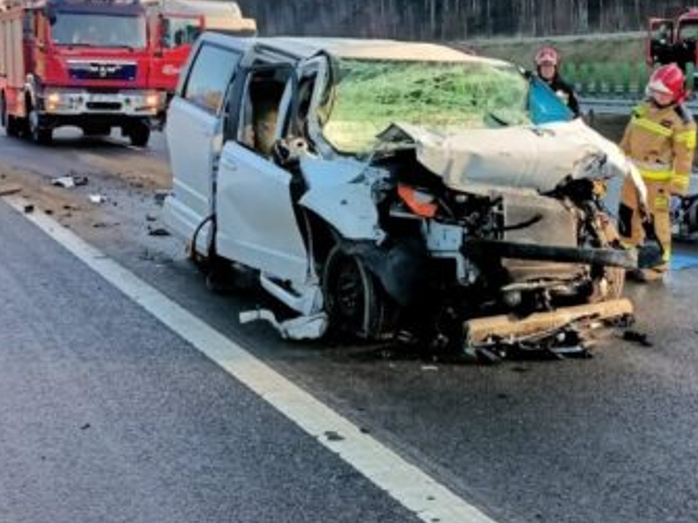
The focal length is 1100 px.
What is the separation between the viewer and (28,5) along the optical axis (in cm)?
2292

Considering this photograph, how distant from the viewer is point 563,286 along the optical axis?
6306 mm

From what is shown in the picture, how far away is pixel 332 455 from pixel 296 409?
67cm

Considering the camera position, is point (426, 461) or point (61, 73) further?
point (61, 73)

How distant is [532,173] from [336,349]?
1.53m

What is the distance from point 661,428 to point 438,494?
137cm

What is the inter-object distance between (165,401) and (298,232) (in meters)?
1.71

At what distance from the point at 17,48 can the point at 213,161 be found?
1757 centimetres

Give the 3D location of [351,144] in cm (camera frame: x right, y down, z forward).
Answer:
(2, -71, 673)

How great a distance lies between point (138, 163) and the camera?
60.8ft

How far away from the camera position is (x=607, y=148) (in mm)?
6622

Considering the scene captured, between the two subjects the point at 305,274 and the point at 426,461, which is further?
the point at 305,274

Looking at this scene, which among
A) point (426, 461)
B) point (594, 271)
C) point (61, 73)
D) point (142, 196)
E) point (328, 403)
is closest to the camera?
point (426, 461)

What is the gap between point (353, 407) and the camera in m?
5.33

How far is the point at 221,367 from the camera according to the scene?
6.05 meters

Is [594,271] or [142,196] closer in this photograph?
[594,271]

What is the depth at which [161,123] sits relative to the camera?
25.1m

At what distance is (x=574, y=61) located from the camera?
63.0 m

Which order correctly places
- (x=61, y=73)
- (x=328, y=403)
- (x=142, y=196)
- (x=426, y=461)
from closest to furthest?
(x=426, y=461), (x=328, y=403), (x=142, y=196), (x=61, y=73)

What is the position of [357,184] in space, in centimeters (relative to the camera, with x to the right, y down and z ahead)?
(5, -44, 624)

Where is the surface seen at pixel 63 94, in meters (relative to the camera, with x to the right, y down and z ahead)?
(-5.43, -3.19, 21.53)

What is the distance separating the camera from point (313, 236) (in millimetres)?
6762

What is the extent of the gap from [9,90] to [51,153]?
5.14 meters
